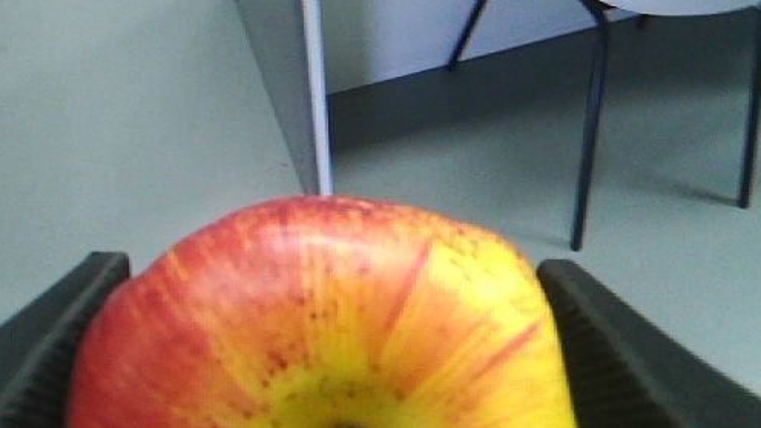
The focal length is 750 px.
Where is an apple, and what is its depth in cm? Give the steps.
Pixel: (326, 353)
Edges: (77, 355), (560, 355)
Apparent size = 560 - 77 = 483 px
Real size: about 6.2 cm
Depth = focal length * real size / apparent size = 750 * 6.2 / 483 = 9.6 cm
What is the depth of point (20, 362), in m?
0.09
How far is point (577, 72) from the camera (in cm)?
166.4
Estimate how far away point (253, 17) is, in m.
1.55
